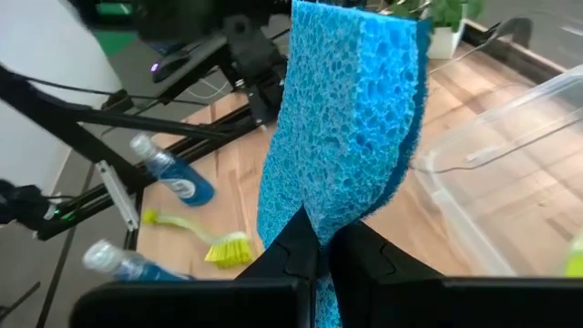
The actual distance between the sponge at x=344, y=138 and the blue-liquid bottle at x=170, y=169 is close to 0.481 m.
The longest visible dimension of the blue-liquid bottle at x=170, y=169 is 0.170 m.
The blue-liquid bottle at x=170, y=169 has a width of 0.051 m.
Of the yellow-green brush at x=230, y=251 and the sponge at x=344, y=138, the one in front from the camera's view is the sponge.
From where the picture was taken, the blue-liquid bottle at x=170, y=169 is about 0.493 m away.
